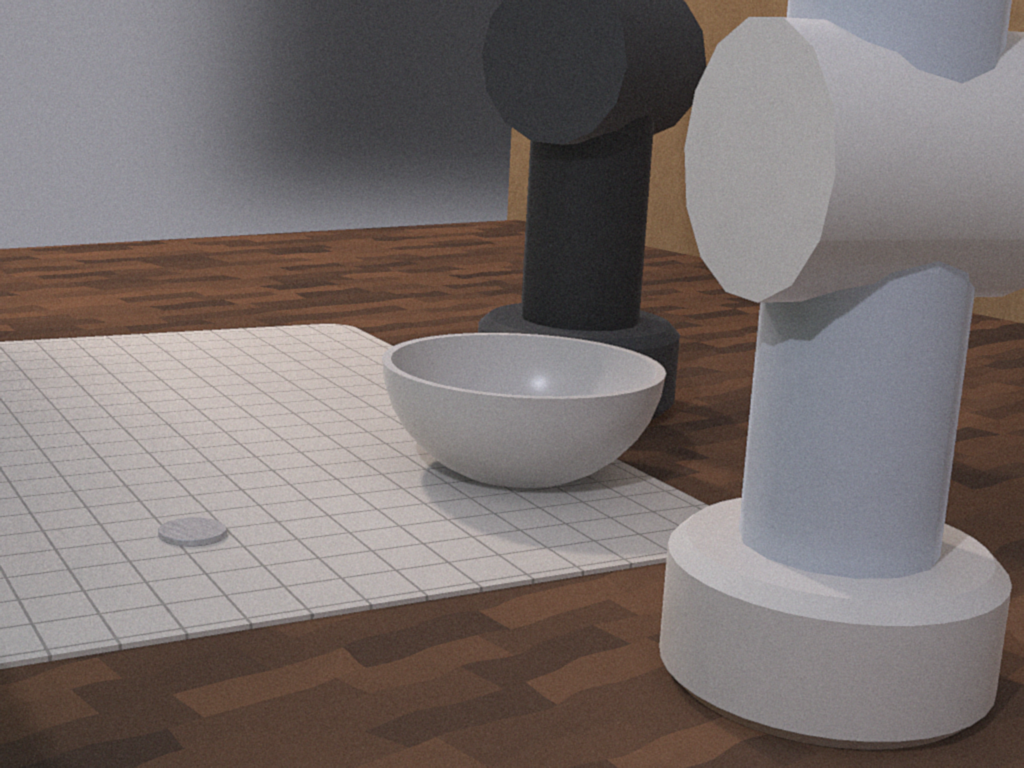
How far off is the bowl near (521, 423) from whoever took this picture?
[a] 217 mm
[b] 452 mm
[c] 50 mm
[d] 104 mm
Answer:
b
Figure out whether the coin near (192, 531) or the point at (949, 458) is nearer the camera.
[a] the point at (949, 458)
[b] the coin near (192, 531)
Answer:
a
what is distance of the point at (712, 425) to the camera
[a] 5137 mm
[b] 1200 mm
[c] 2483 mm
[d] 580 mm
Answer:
d
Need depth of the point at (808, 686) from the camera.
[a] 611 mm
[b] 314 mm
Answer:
b
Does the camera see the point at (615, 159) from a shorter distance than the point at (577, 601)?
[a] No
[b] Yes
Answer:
a
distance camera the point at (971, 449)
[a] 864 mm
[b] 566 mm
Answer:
b
